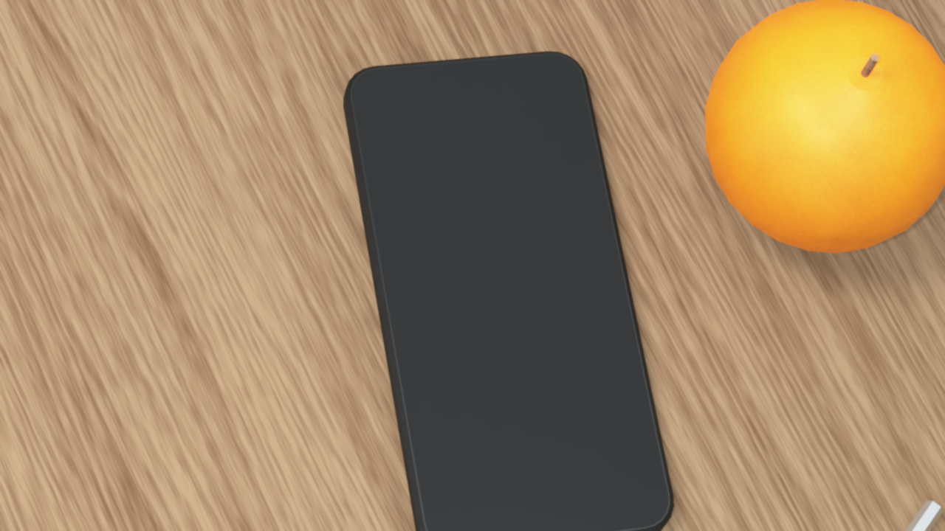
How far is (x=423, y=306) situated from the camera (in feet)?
2.665

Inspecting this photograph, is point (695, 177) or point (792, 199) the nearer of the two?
point (792, 199)

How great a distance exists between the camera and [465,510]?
2.591 feet

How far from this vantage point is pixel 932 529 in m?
0.819

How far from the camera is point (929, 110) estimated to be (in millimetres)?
799

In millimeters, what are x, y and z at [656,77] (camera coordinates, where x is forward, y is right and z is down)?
(864, 58, -59)

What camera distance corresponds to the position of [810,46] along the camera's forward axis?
0.799m

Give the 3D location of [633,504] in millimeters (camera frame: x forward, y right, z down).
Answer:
(798, 46, 69)

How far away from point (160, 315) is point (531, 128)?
12.7 cm

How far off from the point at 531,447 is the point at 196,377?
9.9 centimetres

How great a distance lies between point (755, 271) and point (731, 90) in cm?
6.4

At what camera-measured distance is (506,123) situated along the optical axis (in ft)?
2.755

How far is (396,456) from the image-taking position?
2.630 ft

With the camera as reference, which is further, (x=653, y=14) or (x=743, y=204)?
(x=653, y=14)

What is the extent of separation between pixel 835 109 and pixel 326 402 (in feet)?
0.556

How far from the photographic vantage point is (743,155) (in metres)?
0.804
